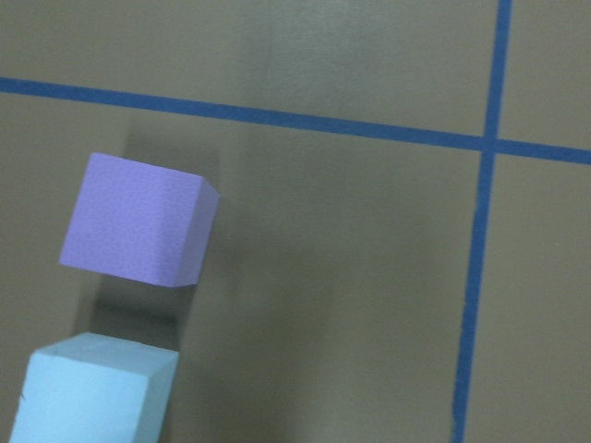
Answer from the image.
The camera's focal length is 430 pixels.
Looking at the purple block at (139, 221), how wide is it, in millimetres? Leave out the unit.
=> 74
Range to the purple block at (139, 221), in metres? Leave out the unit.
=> 0.220
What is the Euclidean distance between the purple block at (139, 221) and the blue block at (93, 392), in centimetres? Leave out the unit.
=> 8.8
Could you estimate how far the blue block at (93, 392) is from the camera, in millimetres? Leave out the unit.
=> 212
